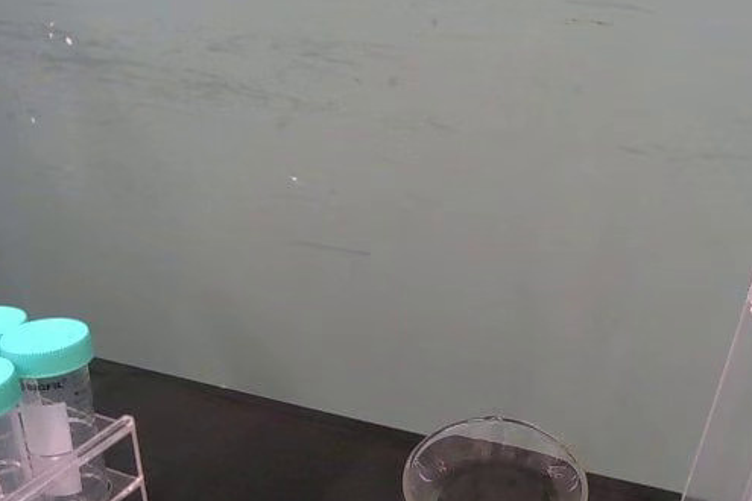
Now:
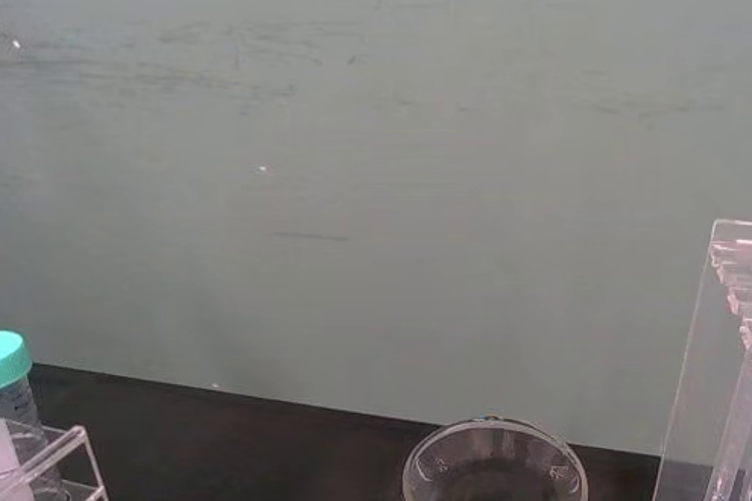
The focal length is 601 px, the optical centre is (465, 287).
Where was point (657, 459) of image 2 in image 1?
[677, 495]
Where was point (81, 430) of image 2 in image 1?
[129, 420]
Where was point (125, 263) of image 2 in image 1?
[148, 260]
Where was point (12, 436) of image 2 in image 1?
[70, 420]
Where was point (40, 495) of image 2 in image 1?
[85, 480]
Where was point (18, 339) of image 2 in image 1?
[84, 327]
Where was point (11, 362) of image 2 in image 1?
[77, 349]
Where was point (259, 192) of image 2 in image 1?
[288, 201]
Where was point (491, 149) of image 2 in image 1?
[519, 179]
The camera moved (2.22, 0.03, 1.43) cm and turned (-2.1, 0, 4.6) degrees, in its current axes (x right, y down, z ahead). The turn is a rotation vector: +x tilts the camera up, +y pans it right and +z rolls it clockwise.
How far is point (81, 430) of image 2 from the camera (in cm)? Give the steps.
Match in image 1: (129, 420)
Lens distortion: small
With the camera's turn undone = (129, 420) rotated by (2.1, 0, -4.6) degrees = (143, 423)
Parallax in x = 143 − 81 = 62 px
Pixels from centre = 143 − 465 = -322 px
Depth = (focal length × move right − pixels from centre × move ahead) ÷ parallax = (601 × 2.22 − (-322) × 1.43) ÷ 62 = (1334.22 − (-460.46)) ÷ 62 = 1794.68 ÷ 62 = 28.9 cm
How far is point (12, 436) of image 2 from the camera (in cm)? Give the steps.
Match in image 1: (70, 420)
Lens distortion: small
With the camera's turn undone = (70, 420) rotated by (2.1, 0, -4.6) degrees = (84, 428)
Parallax in x = 84 − 12 = 72 px
Pixels from centre = 84 − 465 = -381 px
Depth = (focal length × move right − pixels from centre × move ahead) ÷ parallax = (601 × 2.22 − (-381) × 1.43) ÷ 72 = (1334.22 − (-544.83)) ÷ 72 = 1879.05 ÷ 72 = 26.1 cm
